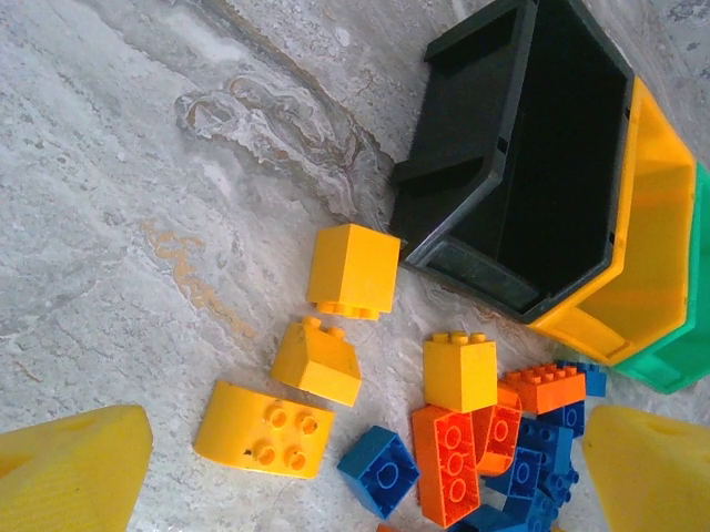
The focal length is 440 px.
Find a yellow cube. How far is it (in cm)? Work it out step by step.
Pixel: (353, 270)
Endpoints: (347, 316), (361, 227)
Size in pixels = sqrt((361 - 347)**2 + (316 - 227)**2) = 90 px
Real size ~ 4.3 cm
Depth = focal length * real size / size in pixels = 440 * 4.3 / 90 = 21.0 cm
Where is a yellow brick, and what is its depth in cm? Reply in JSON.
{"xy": [255, 431], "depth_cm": 18.7}
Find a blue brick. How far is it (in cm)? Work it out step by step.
Pixel: (378, 468)
Endpoints: (353, 446), (405, 492)
Size in pixels = sqrt((405 - 353)**2 + (492 - 446)**2) = 69 px
Real size ~ 3.7 cm
Depth = focal length * real size / size in pixels = 440 * 3.7 / 69 = 23.6 cm
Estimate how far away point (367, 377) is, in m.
0.247
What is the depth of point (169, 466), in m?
0.183
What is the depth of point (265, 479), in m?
0.208
